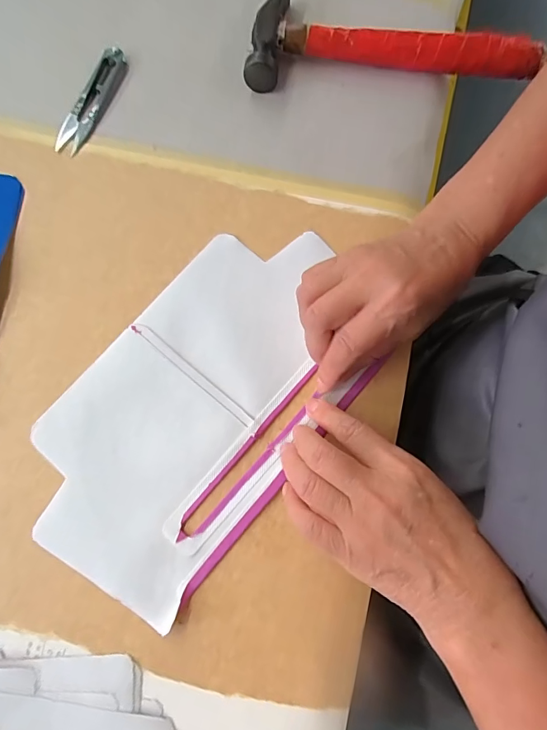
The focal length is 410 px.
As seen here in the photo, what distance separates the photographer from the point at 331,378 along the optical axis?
27.9 cm

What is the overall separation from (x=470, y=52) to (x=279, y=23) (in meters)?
0.159

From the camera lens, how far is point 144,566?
0.278 metres

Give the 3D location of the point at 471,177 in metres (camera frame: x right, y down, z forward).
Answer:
(0.137, -0.130, 0.282)

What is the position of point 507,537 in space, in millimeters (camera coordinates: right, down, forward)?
(120, 89, 209)

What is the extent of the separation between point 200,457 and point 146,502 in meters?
0.048

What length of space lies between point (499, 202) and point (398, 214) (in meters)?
0.079

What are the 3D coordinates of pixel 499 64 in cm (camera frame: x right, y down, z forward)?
(18.6, -24.7, 33.5)

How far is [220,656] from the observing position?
269 millimetres

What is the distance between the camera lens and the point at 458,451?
280 millimetres

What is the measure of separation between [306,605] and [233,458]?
110 millimetres

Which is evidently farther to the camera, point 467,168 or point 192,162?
point 192,162

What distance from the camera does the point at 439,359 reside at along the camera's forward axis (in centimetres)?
35.0

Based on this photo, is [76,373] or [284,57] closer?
[76,373]

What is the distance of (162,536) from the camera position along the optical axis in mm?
281

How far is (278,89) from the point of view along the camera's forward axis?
0.351m

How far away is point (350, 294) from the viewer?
0.838 feet

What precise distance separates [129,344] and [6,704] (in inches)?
9.61

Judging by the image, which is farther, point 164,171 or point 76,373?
point 164,171

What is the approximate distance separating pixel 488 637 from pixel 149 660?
210 millimetres

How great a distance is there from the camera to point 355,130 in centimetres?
34.4
